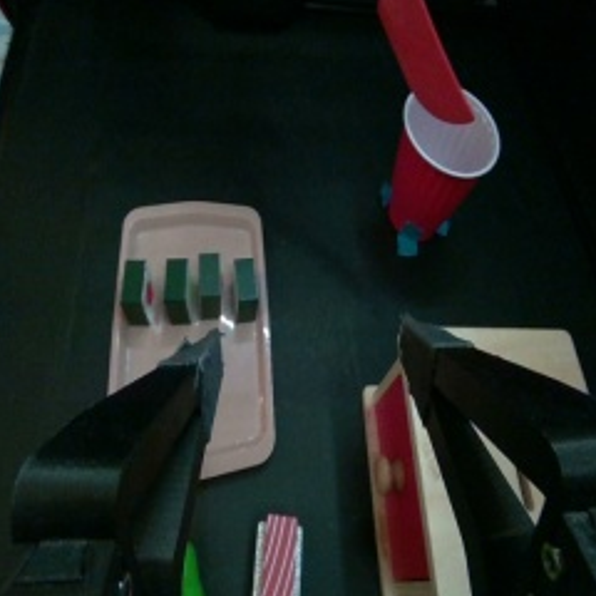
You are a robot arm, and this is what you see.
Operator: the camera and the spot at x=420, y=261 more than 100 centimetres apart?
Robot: No
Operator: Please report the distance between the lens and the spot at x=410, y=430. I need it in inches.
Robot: I'd estimate 10.9 inches.
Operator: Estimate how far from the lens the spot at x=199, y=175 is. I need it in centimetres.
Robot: Somewhere near 46.7 centimetres.
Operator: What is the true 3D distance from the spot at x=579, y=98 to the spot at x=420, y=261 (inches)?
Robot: 12.4 inches or so.
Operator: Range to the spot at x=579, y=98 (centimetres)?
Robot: Somewhere near 54.6 centimetres.
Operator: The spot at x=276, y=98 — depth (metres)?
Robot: Depth: 0.540 metres.
